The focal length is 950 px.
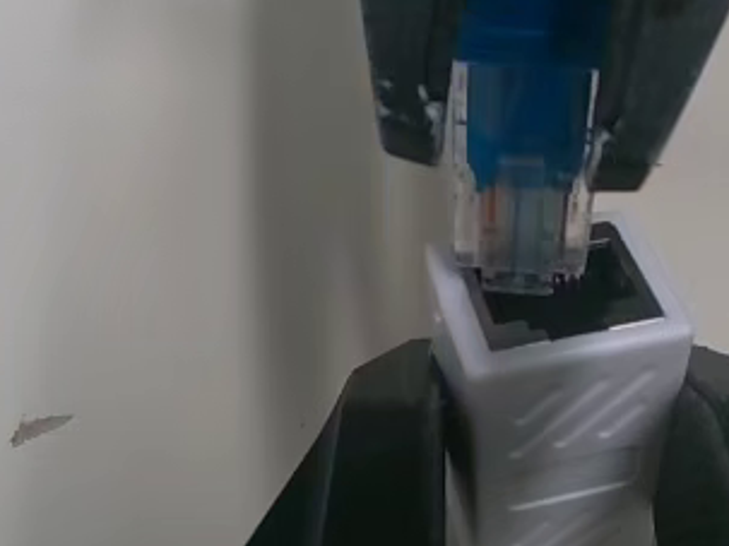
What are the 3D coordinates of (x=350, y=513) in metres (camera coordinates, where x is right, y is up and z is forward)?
(-0.001, -0.017, 0.069)

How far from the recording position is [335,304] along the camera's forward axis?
12.1 centimetres

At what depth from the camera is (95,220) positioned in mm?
129

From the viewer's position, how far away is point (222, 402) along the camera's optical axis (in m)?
0.113

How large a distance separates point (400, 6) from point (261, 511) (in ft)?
0.206

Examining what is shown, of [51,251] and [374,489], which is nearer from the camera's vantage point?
[374,489]

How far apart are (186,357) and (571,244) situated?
56 mm

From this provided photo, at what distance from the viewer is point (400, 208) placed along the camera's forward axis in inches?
5.12

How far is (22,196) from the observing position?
0.430 feet

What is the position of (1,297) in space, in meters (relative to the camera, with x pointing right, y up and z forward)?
(-0.045, -0.003, 0.122)

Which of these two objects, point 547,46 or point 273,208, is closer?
point 547,46

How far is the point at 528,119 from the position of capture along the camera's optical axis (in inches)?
2.79

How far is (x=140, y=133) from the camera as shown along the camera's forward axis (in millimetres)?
137

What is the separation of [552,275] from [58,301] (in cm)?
6.7

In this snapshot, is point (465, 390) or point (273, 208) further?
point (273, 208)

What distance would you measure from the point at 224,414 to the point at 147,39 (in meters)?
0.065

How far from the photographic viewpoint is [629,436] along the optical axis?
8.5 cm

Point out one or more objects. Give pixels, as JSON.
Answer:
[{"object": "clear plug", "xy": [525, 210]}]
